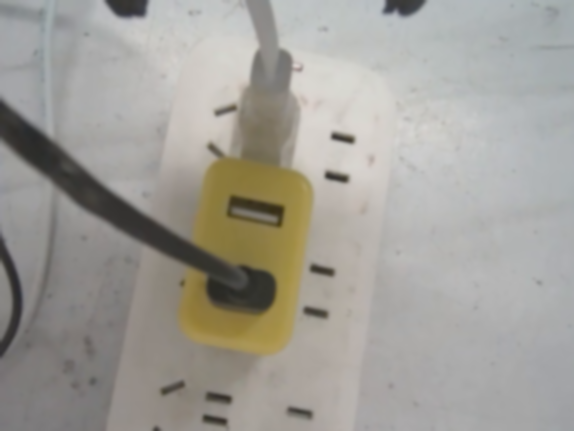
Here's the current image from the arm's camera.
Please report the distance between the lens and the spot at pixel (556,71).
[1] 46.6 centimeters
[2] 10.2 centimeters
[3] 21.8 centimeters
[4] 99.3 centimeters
3
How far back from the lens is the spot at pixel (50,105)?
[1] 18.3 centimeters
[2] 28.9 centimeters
1
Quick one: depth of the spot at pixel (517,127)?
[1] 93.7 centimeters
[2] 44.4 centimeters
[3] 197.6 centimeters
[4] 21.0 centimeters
4
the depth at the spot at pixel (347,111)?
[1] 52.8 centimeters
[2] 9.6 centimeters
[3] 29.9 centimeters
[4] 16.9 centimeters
4
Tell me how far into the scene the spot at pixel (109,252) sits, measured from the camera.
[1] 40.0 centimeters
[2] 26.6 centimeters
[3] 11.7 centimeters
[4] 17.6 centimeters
4
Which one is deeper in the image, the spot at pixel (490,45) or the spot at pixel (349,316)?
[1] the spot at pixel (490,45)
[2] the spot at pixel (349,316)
1
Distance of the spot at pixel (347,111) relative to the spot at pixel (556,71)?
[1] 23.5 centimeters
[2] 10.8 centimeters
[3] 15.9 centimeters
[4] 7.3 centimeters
2
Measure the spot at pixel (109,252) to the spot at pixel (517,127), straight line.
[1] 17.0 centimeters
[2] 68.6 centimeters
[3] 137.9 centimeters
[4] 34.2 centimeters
1
